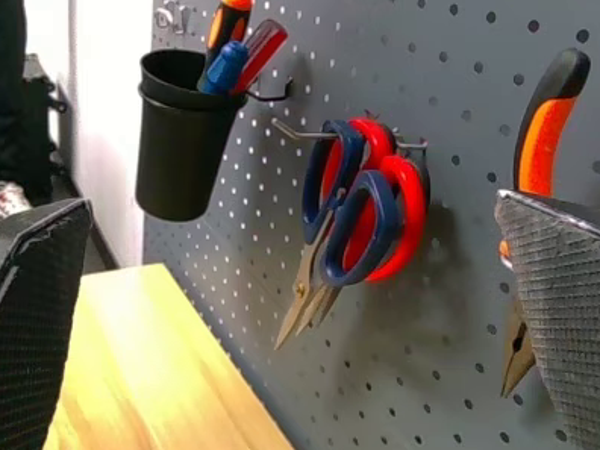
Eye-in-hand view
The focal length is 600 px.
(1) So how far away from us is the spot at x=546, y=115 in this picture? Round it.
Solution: About 22 cm.
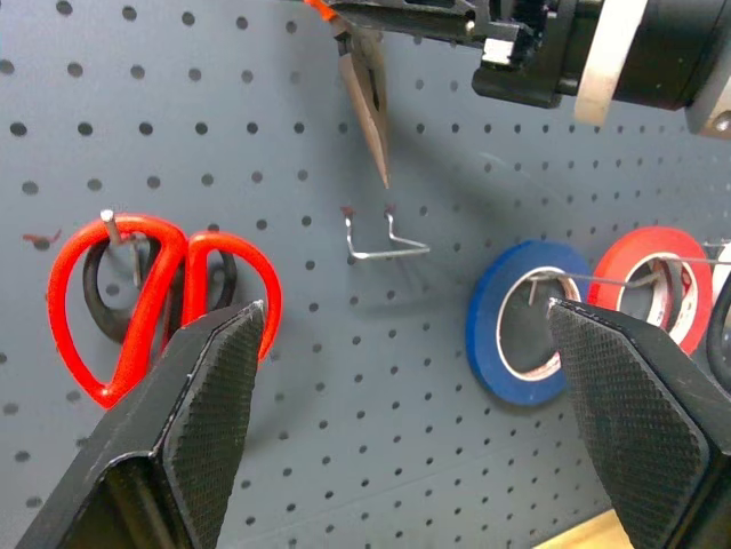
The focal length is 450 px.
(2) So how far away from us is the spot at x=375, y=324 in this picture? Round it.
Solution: About 27 cm.
